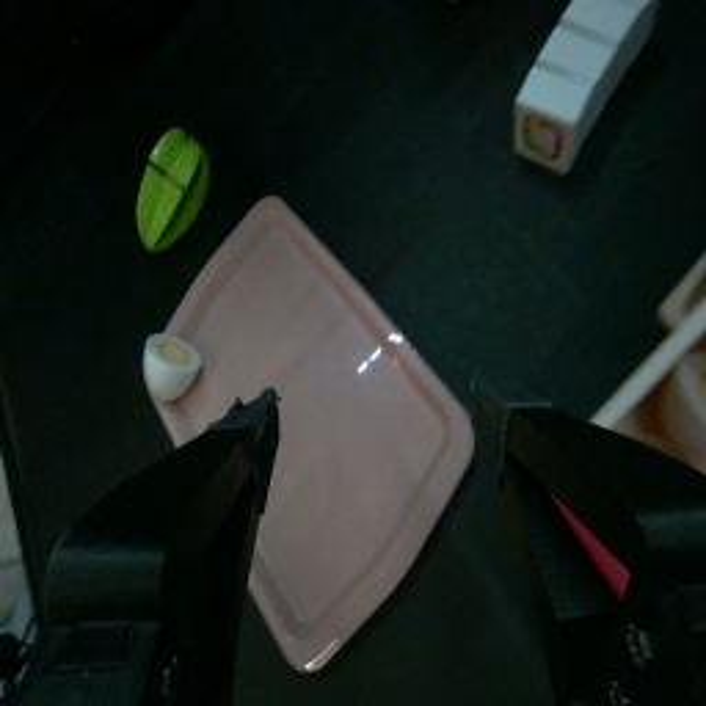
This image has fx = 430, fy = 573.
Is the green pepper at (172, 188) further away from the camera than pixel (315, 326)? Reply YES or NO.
YES

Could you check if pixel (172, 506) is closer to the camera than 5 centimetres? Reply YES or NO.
NO

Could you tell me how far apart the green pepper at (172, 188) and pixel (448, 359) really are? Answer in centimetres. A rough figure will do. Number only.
25

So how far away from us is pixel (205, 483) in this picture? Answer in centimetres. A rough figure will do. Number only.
9

